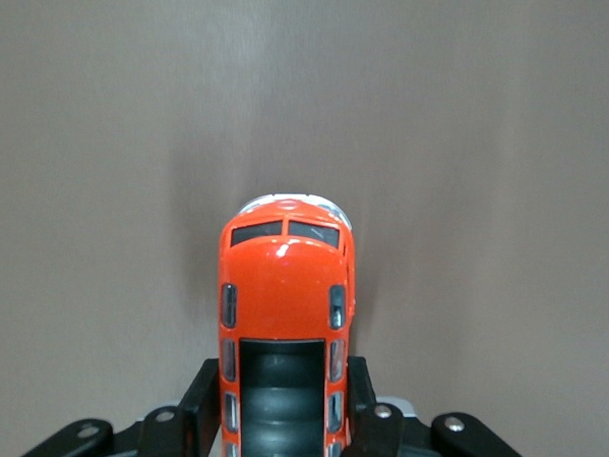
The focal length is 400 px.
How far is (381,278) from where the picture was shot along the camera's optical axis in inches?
6.97

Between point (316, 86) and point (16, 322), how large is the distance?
16.6cm

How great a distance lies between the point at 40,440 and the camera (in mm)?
178

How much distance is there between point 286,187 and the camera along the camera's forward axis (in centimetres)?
17.1

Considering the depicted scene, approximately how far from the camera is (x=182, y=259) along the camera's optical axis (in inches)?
6.80

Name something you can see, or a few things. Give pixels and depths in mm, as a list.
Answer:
- bus [287,286]: 120 mm

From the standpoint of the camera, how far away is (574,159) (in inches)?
6.90

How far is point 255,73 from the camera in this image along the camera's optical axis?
0.545 ft

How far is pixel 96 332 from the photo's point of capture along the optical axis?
174 mm

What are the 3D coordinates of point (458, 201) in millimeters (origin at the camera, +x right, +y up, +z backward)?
(69, 12, -175)

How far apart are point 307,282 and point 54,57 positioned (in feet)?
0.47

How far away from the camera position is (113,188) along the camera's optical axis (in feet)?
0.55

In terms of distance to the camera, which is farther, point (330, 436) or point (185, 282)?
point (185, 282)

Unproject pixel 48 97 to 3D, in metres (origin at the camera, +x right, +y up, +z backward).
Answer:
(-0.106, 0.054, -0.164)

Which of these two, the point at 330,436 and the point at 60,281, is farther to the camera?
the point at 60,281

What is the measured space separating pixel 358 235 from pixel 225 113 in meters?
0.08

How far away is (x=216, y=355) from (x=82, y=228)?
0.08 metres

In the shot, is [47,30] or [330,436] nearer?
[330,436]
